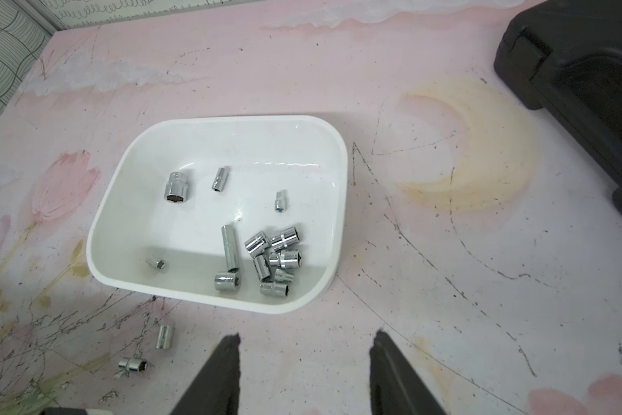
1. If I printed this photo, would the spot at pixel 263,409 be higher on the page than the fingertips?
No
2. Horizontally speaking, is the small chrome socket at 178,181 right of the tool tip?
No
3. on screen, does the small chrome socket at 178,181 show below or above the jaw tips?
Above
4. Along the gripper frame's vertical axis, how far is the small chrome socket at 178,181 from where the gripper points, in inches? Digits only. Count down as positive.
2.6
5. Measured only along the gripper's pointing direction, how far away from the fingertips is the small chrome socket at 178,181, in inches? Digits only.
9.7
